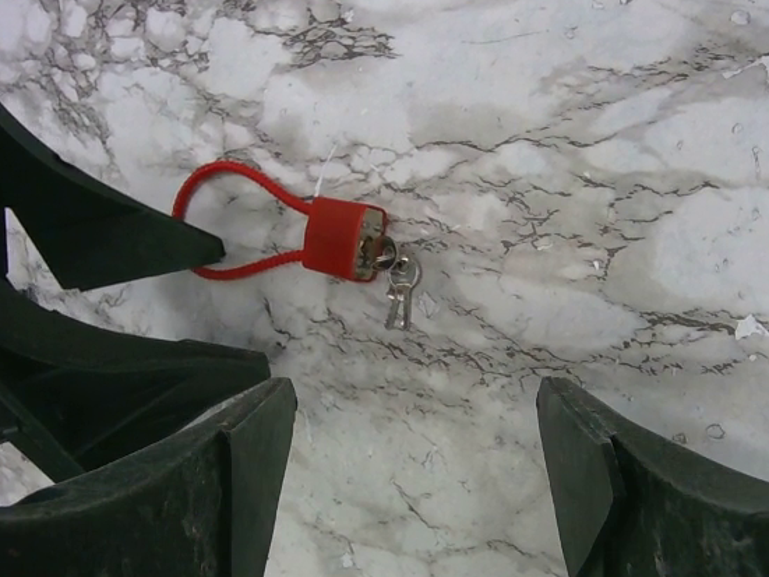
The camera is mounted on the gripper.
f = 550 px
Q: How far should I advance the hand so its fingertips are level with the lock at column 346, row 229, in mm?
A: 98 millimetres
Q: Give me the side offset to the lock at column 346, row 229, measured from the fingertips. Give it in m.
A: left 0.032 metres
